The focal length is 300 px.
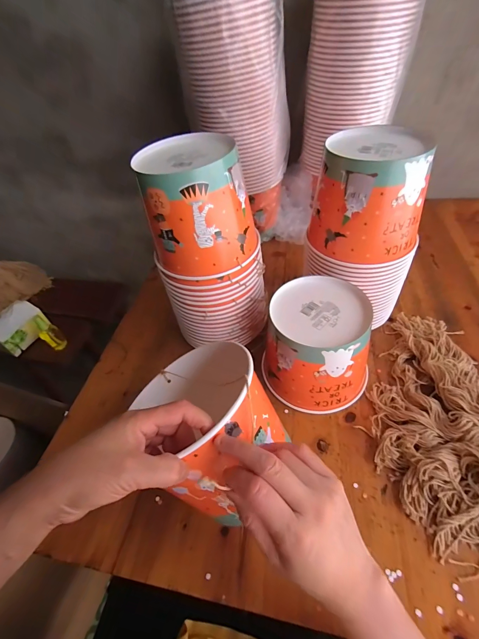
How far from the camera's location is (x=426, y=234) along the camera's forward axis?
0.703 metres

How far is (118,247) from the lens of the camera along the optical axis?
1132 mm

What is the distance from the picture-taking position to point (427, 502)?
1.128 ft

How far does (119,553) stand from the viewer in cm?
35.7

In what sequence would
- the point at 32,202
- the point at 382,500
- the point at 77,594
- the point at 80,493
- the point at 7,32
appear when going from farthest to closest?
the point at 32,202, the point at 7,32, the point at 77,594, the point at 382,500, the point at 80,493

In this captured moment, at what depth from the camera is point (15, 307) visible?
809mm

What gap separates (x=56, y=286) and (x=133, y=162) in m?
0.863

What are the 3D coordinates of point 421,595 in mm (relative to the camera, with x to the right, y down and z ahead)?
(182, 276, 301)

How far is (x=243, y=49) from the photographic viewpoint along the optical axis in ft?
1.506

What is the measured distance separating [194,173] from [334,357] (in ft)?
0.867

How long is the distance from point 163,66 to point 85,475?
867 millimetres

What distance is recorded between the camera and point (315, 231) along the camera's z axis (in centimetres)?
45.1

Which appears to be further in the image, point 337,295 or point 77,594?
point 77,594

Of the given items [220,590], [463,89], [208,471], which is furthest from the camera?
[463,89]

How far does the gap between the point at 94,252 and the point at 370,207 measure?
104.7 centimetres

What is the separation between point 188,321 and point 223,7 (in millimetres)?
450

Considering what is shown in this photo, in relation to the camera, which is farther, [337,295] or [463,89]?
[463,89]

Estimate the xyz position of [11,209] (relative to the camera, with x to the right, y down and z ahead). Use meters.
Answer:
(-0.874, -0.420, 1.153)

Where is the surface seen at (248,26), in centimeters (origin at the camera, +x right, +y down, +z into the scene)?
(1.3, -43.2, 44.4)

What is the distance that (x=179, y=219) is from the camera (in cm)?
35.9

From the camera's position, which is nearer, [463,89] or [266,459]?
[266,459]

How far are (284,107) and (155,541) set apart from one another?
2.312 ft

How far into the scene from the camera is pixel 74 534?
38.4 cm
